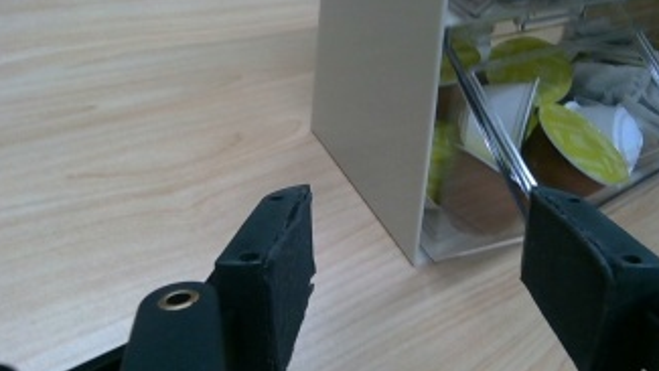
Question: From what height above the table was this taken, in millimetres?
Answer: 206

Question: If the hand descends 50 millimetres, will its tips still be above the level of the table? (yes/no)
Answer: Yes

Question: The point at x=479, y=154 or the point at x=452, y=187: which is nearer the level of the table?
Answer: point at x=452, y=187

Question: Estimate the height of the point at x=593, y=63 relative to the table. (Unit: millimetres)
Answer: 77

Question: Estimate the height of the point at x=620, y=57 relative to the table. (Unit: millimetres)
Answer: 84

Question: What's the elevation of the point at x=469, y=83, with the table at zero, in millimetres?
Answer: 111

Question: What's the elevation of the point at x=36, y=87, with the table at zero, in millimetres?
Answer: 0

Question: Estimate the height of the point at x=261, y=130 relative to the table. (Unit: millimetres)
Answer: 0

